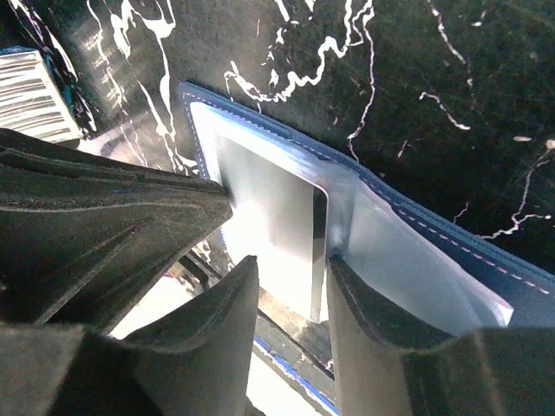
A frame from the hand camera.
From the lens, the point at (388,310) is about 3.4 in away.
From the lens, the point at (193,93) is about 5.9 in away.
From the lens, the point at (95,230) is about 4.8 in away.
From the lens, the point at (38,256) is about 4.5 in away.
